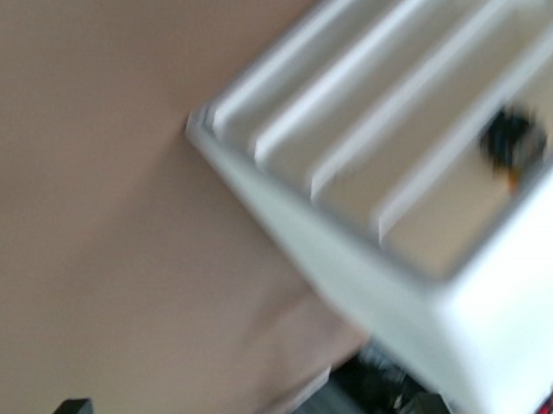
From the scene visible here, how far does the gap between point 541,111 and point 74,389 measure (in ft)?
1.598

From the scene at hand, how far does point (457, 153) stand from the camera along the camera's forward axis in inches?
14.43

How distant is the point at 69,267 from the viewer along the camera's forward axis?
0.476 metres

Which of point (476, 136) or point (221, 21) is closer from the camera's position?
point (476, 136)

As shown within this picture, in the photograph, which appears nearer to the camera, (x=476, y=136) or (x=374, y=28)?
(x=476, y=136)

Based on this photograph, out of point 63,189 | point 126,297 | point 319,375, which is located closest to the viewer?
point 63,189

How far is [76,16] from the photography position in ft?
1.264

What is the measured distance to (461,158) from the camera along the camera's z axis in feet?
1.221

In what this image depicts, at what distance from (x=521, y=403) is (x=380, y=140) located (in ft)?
0.955

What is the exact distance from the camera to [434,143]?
1.272ft

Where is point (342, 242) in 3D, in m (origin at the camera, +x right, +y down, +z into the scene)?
(0.043, 0.023, 0.353)

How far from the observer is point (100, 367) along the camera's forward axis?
0.548m

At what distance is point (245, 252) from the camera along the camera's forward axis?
0.607 meters

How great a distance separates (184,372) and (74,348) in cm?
15.3

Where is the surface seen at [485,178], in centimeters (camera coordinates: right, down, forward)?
(14.2, -2.0, 36.5)

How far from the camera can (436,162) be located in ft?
1.175

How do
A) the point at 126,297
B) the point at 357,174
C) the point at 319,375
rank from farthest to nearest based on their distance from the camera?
the point at 319,375, the point at 126,297, the point at 357,174

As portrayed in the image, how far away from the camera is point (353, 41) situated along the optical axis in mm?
454

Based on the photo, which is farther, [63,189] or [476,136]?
[63,189]

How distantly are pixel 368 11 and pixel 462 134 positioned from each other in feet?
0.641

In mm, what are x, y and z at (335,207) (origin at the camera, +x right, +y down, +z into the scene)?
(40, 0, 366)

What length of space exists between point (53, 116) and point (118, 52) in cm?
6.9

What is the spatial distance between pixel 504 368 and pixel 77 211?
0.365 m
